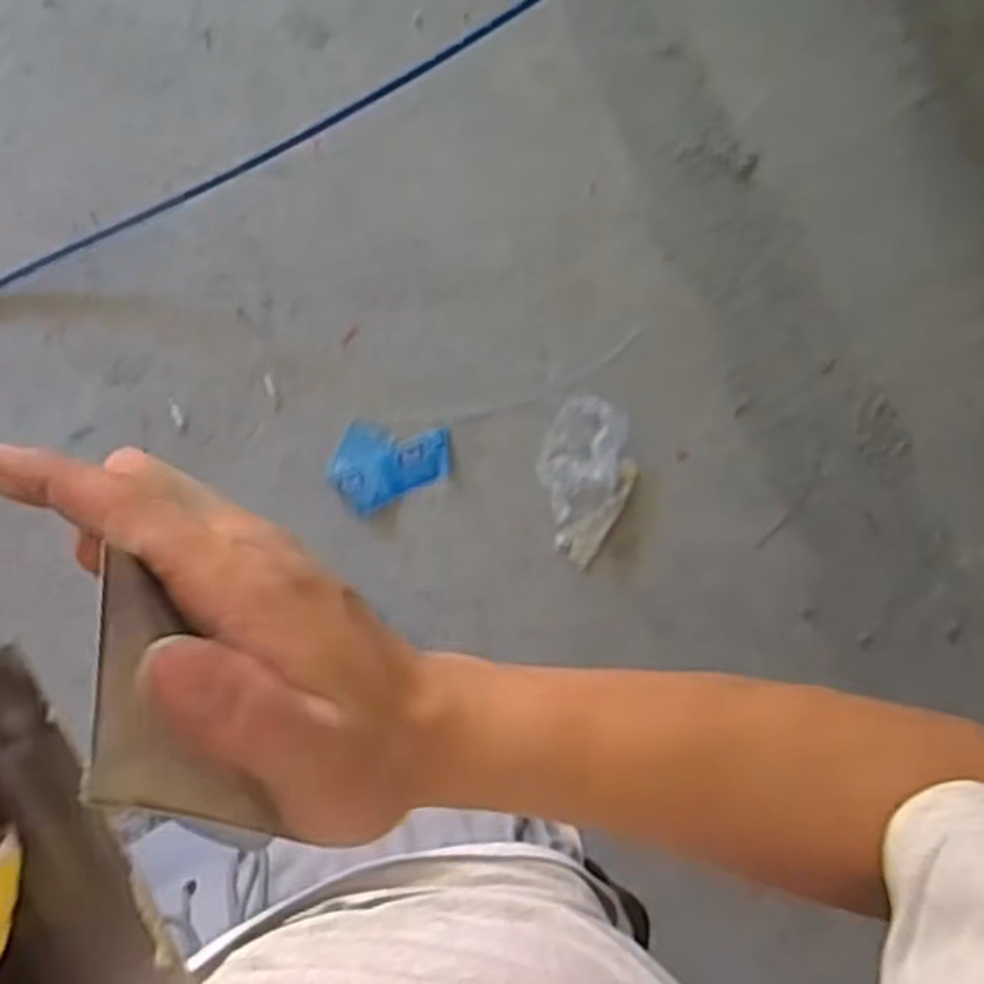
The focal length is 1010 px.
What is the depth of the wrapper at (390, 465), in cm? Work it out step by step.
Endpoints: (328, 470), (452, 470)
Actual span: about 17.3 cm
Span in pixels = 452 - 328 = 124 px
Distance from the camera = focal length * actual span / span in pixels = 1010 * 17.3 / 124 = 140.9 cm
